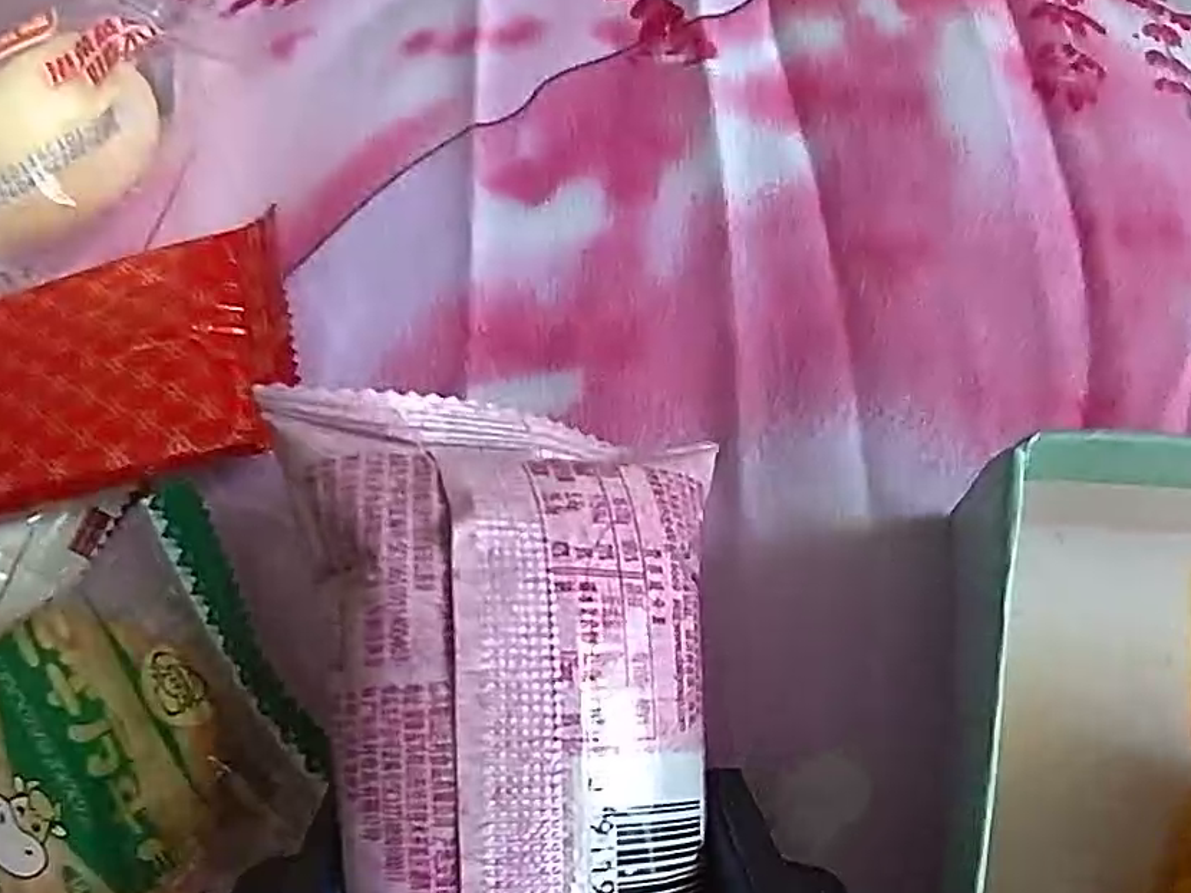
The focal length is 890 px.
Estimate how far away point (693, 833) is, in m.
0.10
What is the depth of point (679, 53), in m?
0.16
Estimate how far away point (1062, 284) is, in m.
0.13
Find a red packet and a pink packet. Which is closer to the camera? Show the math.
Red packet: pixel (101, 378), depth ≈ 14.4 cm
Pink packet: pixel (508, 564), depth ≈ 9.6 cm
Compare the depths: 9.6 < 14.4
Answer: pink packet
